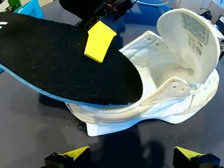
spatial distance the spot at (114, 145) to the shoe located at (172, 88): 134 mm
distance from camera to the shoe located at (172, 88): 103 mm
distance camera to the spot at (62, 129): 194 mm
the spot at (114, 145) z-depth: 174 mm
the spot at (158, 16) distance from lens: 377 mm
